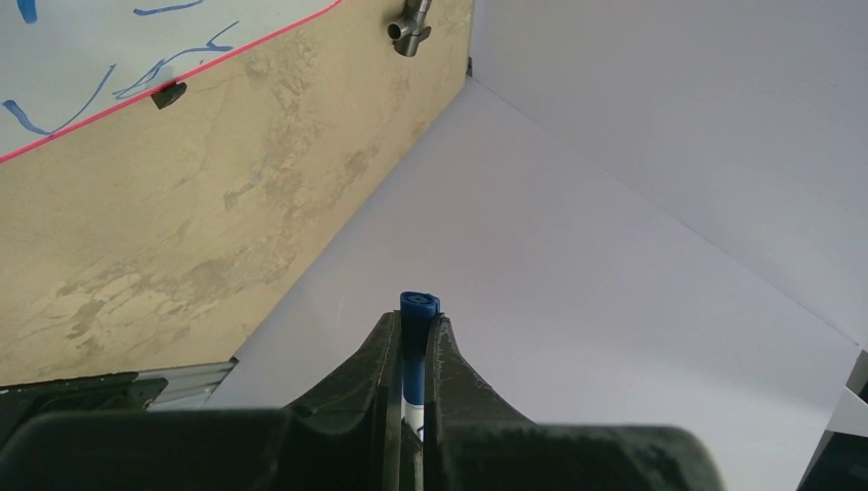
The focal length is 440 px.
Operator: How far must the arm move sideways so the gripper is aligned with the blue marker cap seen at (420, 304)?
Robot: Right by 0.2 cm
